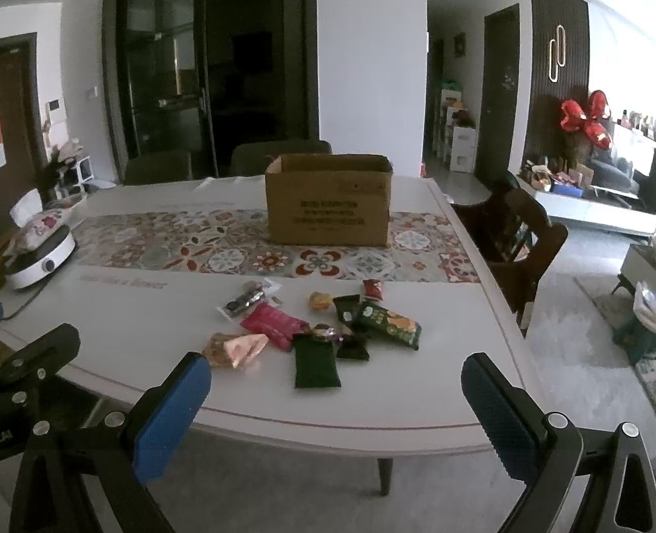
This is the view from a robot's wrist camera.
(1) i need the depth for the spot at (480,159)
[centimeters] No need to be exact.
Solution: The spot at (480,159) has a depth from the camera of 321 cm.
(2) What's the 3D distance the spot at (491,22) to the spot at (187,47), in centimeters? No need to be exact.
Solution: From the spot at (491,22) to the spot at (187,47) it is 314 cm.
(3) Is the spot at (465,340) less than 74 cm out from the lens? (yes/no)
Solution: yes
